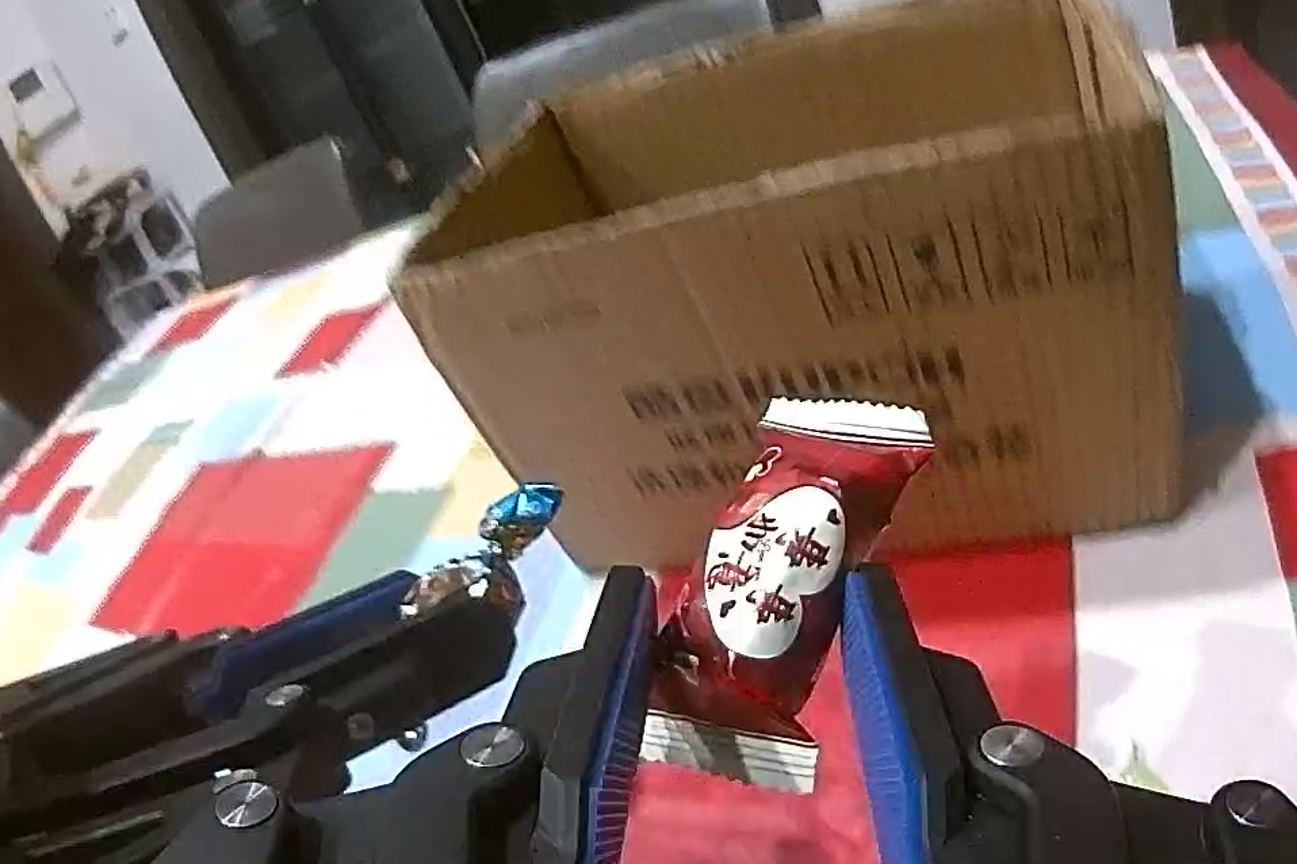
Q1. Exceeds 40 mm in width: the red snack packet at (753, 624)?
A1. No

